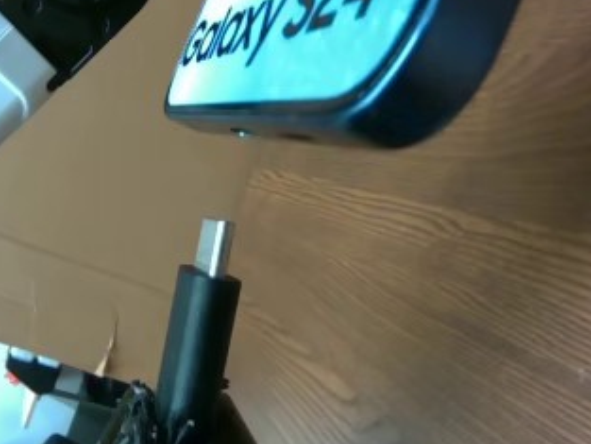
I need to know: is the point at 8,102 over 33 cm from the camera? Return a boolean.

false

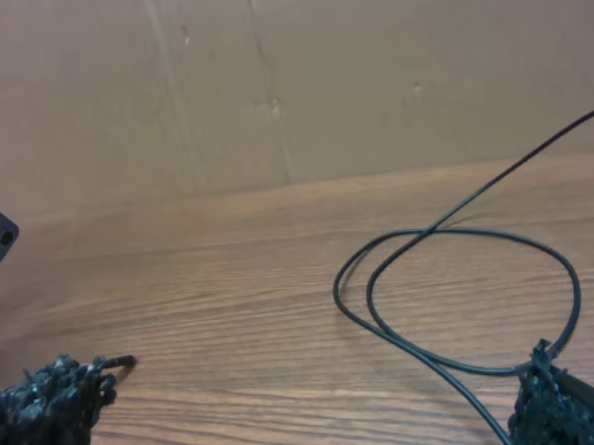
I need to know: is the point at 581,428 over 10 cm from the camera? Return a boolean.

false

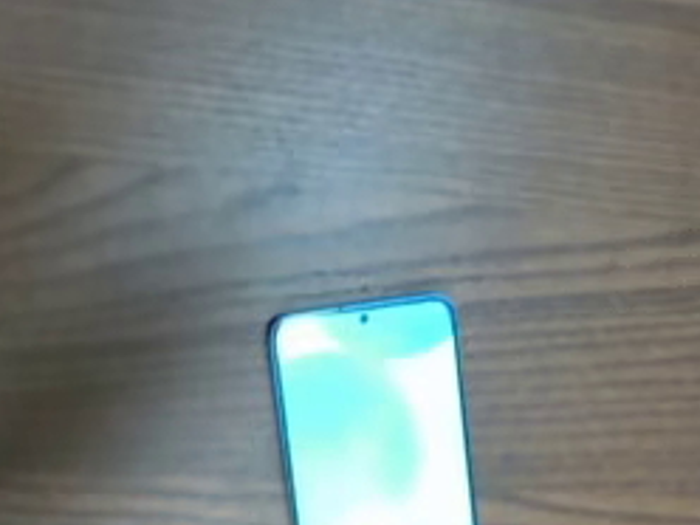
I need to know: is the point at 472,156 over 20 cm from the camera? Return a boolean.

true

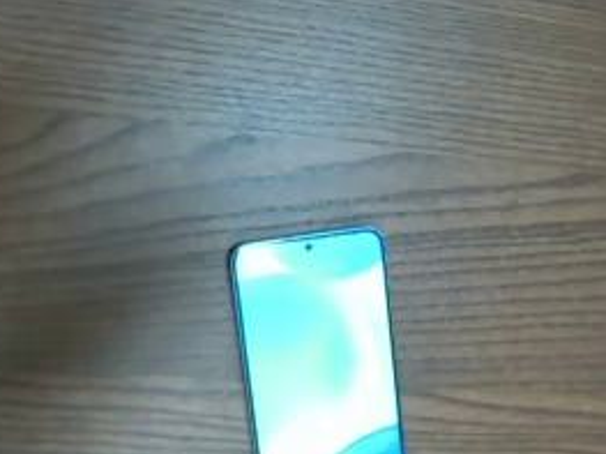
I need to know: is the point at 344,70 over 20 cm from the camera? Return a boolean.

true

